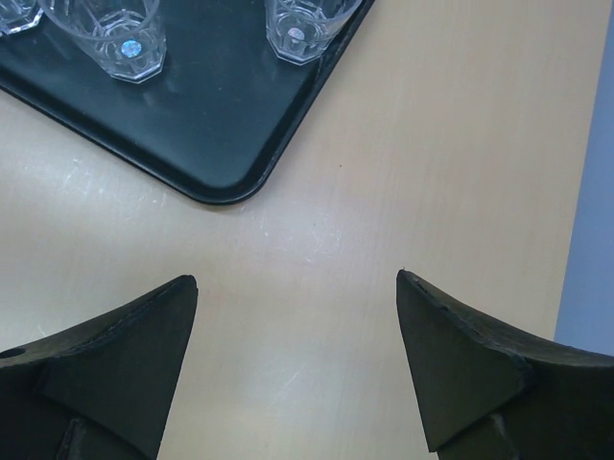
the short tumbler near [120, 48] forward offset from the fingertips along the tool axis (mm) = 154
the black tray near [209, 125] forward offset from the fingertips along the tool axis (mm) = 161
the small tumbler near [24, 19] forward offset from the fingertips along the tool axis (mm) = 198
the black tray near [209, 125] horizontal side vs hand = left
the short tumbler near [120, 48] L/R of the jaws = left
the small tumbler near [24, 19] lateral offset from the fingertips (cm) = 18.9 left
